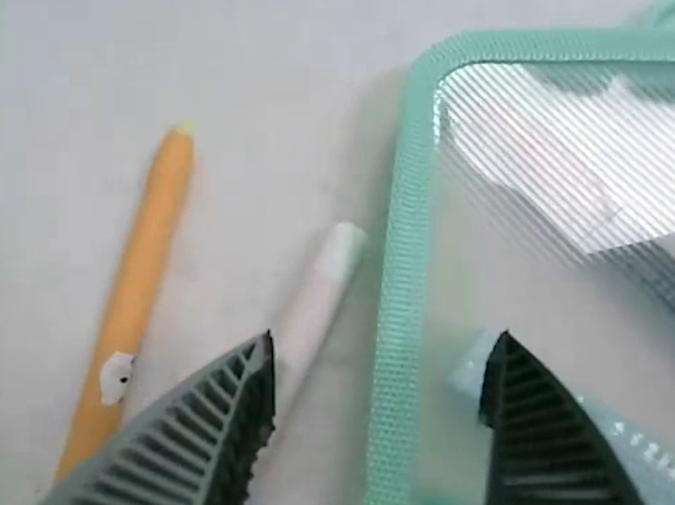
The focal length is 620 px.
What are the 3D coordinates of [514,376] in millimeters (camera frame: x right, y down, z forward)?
(32, 22, 112)

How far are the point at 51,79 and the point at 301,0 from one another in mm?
88

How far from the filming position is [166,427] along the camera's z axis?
0.099 metres

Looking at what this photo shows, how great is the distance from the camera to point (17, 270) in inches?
7.30

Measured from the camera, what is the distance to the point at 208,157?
0.620 ft

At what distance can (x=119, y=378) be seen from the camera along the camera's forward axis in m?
0.164

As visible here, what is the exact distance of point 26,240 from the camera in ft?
0.616

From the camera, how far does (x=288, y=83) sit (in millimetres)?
193

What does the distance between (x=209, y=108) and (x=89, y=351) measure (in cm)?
8.2

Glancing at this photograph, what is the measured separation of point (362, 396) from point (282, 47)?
0.112m

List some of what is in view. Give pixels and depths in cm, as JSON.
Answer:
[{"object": "pouch", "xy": [570, 279], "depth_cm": 16.7}]

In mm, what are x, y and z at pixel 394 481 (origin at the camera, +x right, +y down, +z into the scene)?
(13, 52, 141)

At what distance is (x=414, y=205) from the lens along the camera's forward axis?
0.526 feet

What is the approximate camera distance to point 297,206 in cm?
18.2

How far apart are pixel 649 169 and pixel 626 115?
1.7 centimetres
